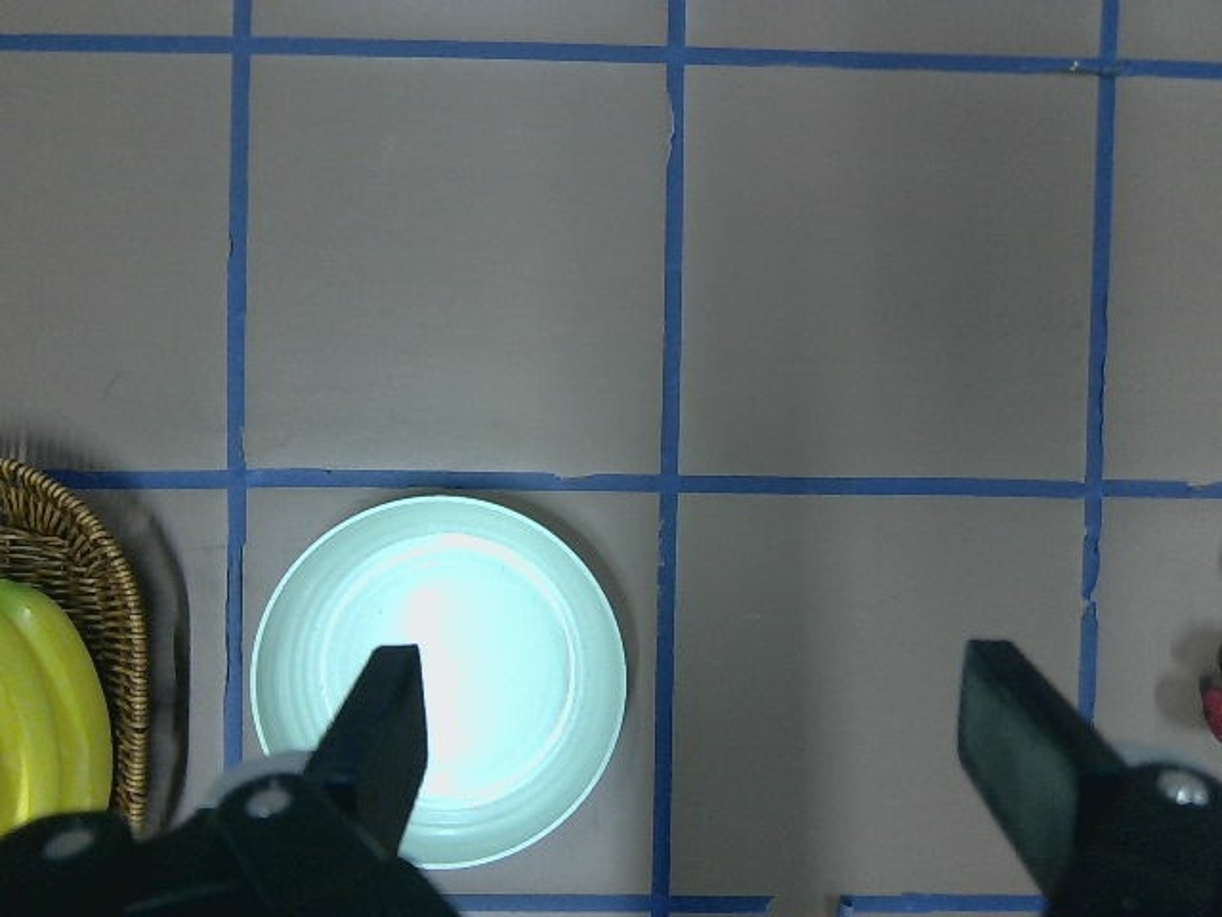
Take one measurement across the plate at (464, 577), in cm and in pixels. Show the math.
True size ≈ 19.9 cm
Edge pixels: (298, 559), (595, 782)
Size in pixels = √((595 − 298)² + (782 − 559)²) = 371 px
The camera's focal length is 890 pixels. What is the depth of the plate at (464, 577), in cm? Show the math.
Depth = focal length × true size ÷ size in pixels = 890 × 19.9 ÷ 371 = 47.7 cm
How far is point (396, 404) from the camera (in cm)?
49.4
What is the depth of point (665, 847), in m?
0.50
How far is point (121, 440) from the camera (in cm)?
49.1
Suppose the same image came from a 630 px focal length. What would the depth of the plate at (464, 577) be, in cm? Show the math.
Depth = focal length × true size ÷ size in pixels = 630 × 19.9 ÷ 371 = 33.8 cm
